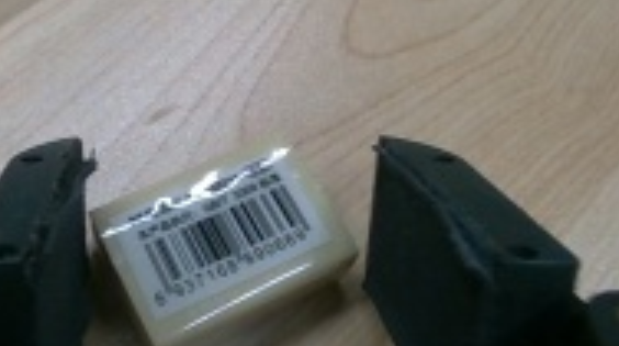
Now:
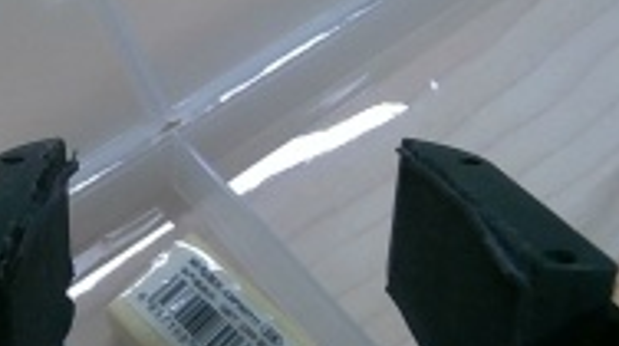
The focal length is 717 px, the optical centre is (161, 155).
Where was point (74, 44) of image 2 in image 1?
out of view
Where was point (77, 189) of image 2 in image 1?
out of view
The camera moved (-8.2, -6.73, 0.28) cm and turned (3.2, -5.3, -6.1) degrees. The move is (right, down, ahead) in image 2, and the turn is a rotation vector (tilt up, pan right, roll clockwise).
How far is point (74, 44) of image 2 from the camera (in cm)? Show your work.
Match in image 1: out of view, so can't triangulate
Estimated depth ≈ 13.4 cm
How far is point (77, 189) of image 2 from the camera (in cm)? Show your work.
Match in image 1: out of view, so can't triangulate
Estimated depth ≈ 13.5 cm
